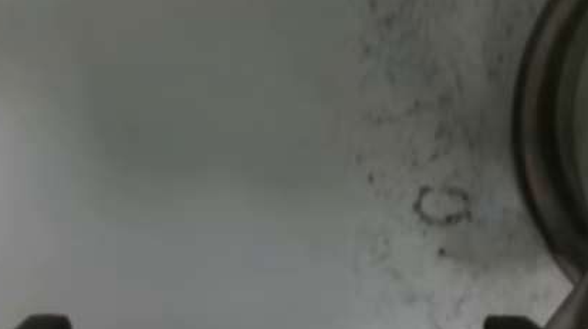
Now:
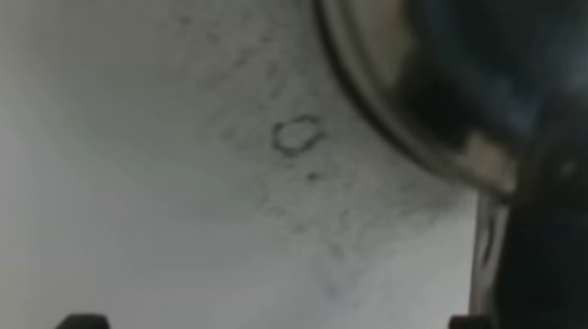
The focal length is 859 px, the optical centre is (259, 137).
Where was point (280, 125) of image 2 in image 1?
[427, 190]
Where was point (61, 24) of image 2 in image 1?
[236, 9]
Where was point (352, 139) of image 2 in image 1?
[498, 229]
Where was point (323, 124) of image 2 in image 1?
[472, 204]
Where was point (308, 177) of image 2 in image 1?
[438, 252]
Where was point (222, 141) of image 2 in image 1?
[361, 185]
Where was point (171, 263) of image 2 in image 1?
[260, 290]
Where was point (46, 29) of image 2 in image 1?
[218, 7]
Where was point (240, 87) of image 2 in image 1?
[401, 137]
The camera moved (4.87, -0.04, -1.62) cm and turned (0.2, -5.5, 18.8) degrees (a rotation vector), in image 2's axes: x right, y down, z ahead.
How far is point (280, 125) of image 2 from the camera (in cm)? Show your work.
Same point in image 1: (427, 190)
Lens distortion: small
With the camera's turn undone = (427, 190) rotated by (-0.2, 5.5, -18.8) degrees = (522, 122)
Disparity in x = 522 - 280 = 242 px
Pixels from centre = 522 - 259 = 263 px
Depth = (focal length * move right - pixels from centre * move ahead) / disparity = (859 * 4.87 - 263 * (-1.62)) / 242 = (4183.33 - (-426.06)) / 242 = 4609.39 / 242 = 19.0 cm
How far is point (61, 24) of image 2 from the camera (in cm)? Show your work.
Same point in image 1: (236, 9)
Lens distortion: small
With the camera's turn undone = (236, 9) rotated by (-0.2, 5.5, -18.8) degrees = (278, 13)
Disparity in x = 278 - 61 = 217 px
Pixels from centre = 278 - 259 = 19 px
Depth = (focal length * move right - pixels from centre * move ahead) / disparity = (859 * 4.87 - 19 * (-1.62)) / 217 = (4183.33 - (-30.78)) / 217 = 4214.11 / 217 = 19.4 cm
